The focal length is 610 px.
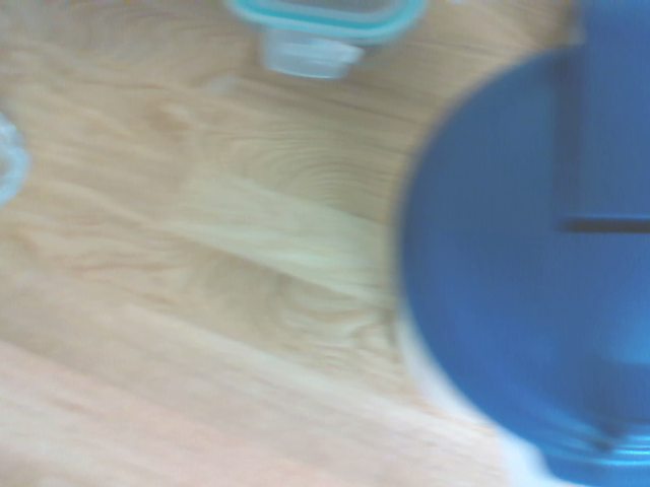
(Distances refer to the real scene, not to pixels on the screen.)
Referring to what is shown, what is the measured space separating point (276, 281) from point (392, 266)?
0.245 feet

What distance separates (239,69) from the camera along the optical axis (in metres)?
0.433

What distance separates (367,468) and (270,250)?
145 millimetres

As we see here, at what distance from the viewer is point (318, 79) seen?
1.404ft

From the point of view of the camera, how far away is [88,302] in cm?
39.8

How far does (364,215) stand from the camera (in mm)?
401

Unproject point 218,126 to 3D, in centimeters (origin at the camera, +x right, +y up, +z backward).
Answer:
(-7.4, 7.7, -42.4)

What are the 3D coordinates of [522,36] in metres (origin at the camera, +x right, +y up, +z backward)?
(0.134, 0.138, -0.424)

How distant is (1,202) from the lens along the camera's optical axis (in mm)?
419

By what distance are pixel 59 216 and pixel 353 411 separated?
0.761 ft

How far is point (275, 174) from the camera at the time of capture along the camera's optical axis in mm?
413

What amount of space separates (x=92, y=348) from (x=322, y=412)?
0.492ft

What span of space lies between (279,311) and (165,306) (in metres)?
0.074

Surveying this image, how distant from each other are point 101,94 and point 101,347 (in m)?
0.176

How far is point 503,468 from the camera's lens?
0.356 metres

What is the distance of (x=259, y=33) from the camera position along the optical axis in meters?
0.438

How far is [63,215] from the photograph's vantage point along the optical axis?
0.415 metres

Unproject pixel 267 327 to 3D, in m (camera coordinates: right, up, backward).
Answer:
(-0.037, -0.056, -0.387)
